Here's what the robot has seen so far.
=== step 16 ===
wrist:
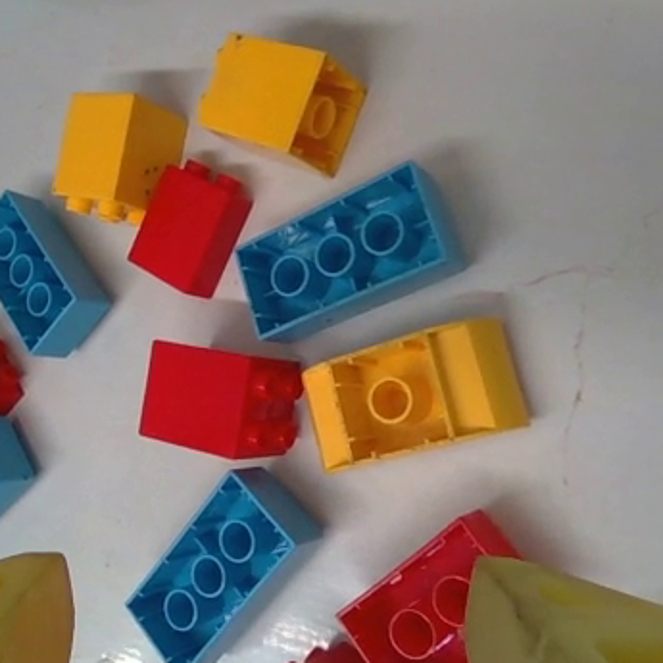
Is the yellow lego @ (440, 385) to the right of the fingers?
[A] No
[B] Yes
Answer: B
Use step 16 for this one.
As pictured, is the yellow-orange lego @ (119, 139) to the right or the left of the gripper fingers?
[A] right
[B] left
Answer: B
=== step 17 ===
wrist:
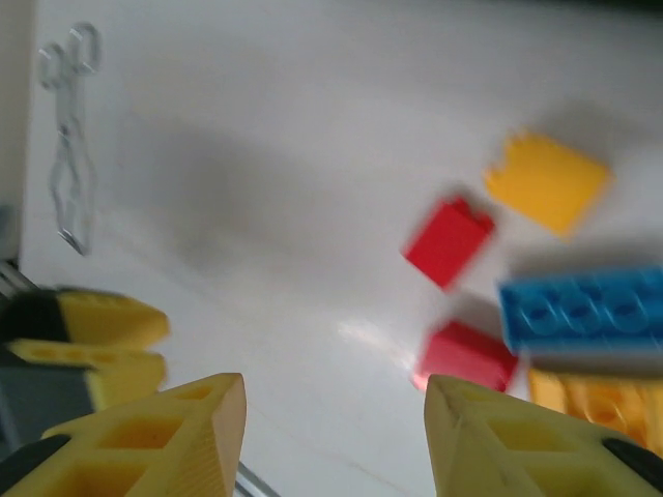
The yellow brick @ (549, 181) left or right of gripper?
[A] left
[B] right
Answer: B
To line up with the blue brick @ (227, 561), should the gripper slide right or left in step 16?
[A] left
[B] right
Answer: A
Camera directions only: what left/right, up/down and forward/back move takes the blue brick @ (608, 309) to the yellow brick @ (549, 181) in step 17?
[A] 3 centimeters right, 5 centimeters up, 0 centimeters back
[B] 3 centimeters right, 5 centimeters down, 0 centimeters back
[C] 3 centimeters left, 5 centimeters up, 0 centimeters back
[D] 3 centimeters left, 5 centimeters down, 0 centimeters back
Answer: C
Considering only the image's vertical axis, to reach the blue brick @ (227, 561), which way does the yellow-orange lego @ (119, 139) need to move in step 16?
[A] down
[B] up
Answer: A
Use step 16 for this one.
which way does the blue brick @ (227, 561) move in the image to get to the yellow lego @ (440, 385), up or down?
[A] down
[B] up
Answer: B
